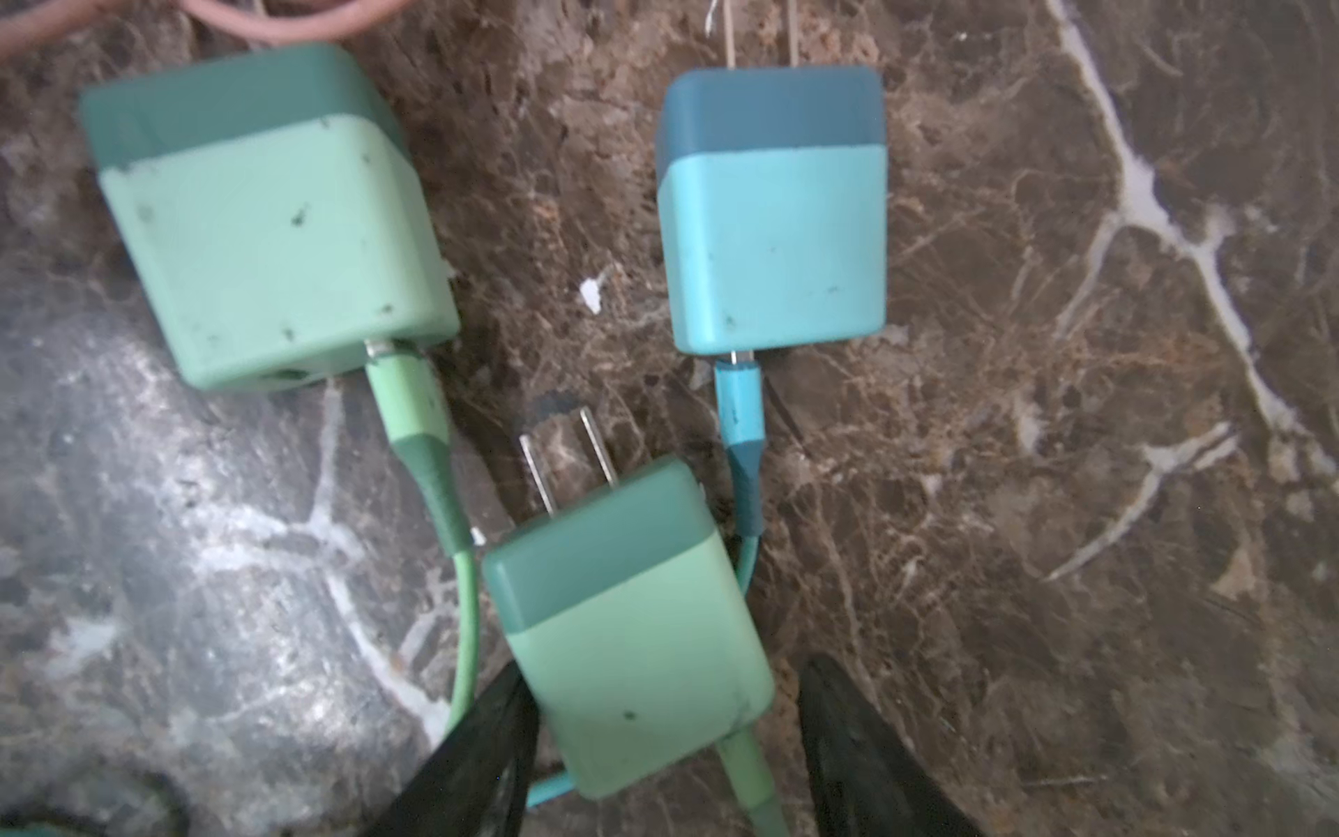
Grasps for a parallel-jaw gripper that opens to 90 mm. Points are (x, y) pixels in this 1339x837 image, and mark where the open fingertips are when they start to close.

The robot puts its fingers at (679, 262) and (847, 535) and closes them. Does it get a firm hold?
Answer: No

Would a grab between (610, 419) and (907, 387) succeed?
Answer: Yes

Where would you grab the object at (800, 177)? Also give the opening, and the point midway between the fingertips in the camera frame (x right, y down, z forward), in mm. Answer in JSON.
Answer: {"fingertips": [[626, 382], [889, 352]], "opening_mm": 62, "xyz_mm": [21, -10, 106]}

